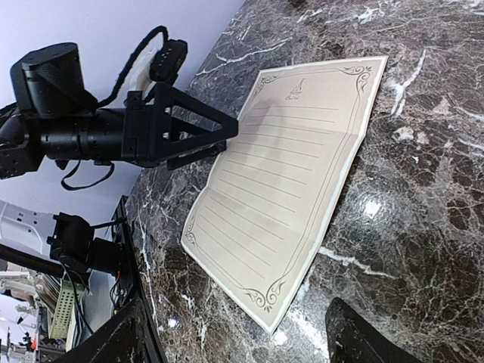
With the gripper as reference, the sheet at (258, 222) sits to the right.
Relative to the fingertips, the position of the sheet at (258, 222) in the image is higher.
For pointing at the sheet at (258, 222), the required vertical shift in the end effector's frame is down.
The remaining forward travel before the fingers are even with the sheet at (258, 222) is 0.13 meters.
